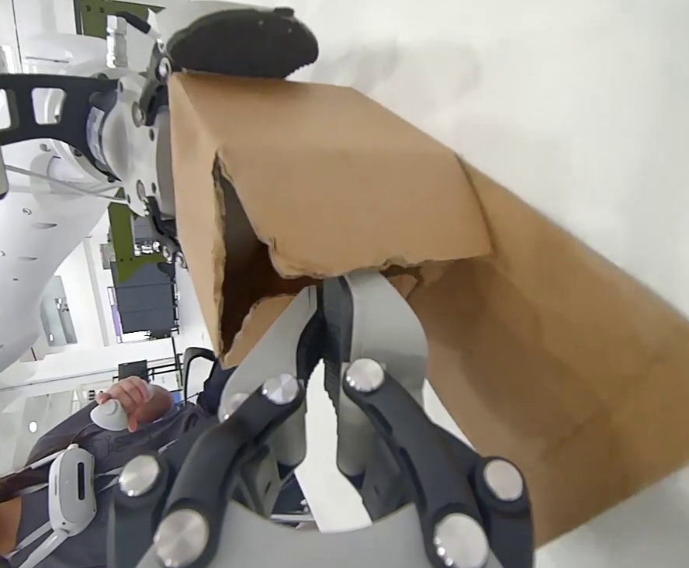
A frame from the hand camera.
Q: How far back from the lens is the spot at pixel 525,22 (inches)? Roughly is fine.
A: 4
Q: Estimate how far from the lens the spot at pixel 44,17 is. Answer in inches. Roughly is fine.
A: 173
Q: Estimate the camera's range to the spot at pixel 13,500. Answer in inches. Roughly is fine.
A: 26
